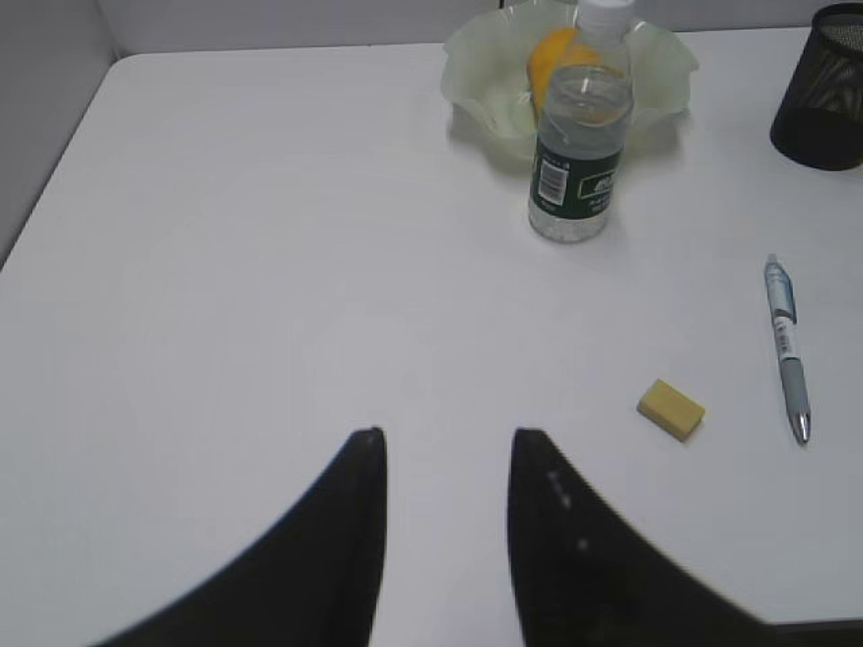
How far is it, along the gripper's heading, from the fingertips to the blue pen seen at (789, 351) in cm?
27.5 centimeters
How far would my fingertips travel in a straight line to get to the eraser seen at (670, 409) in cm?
29.9 centimeters
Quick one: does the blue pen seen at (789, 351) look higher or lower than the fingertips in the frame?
higher
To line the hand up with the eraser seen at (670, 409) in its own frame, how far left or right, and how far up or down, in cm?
right 13.4 centimeters, down 12.1 centimeters
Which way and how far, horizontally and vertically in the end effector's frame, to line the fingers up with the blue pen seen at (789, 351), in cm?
right 21.5 centimeters, down 10.1 centimeters
